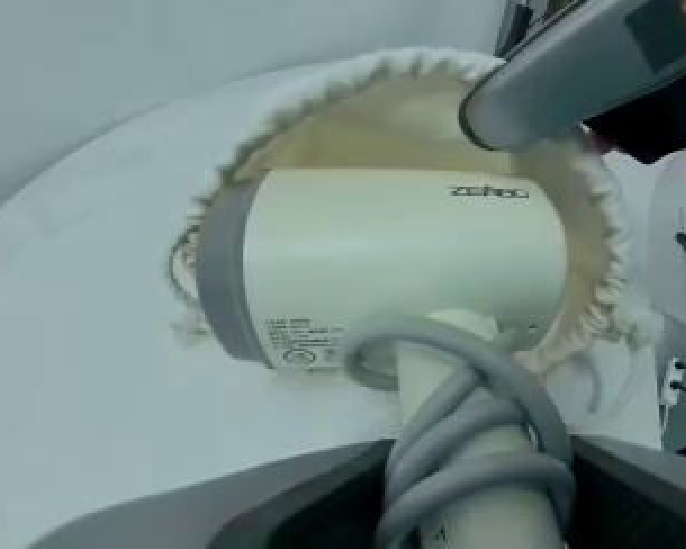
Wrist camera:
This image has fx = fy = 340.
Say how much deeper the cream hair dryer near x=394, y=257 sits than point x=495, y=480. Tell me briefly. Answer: 36 millimetres.
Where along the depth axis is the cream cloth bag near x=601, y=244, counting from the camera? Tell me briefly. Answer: Estimated at 105 millimetres.
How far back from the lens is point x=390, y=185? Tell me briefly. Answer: Roughly 104 millimetres.
